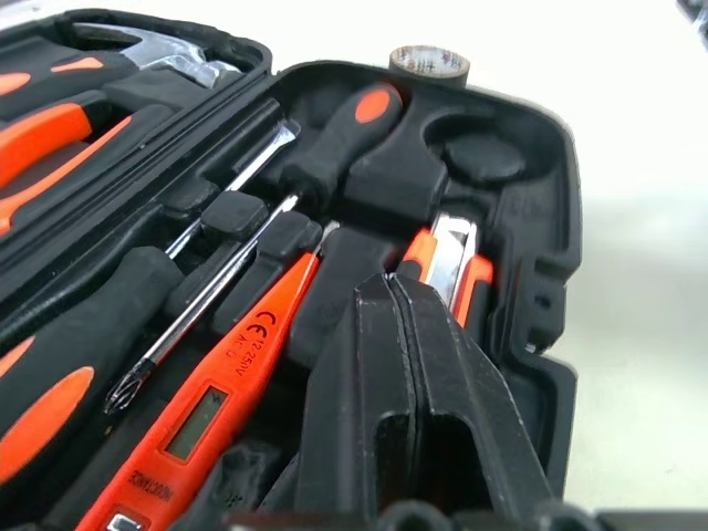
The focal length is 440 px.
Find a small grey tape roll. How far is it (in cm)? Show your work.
Pixel: (428, 61)
Edges: (391, 54), (467, 73)
Span in the image = √((467 − 391)² + (73 − 54)²) = 78 px
Real span ≈ 4.7 cm
Distance = focal length × real span / span in the image = 440 × 4.7 / 78 = 26.5 cm
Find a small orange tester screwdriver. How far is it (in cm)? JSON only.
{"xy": [238, 387], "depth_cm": 10.3}
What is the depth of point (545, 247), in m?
0.14
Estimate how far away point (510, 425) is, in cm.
5.9
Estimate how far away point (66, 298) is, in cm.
12.0
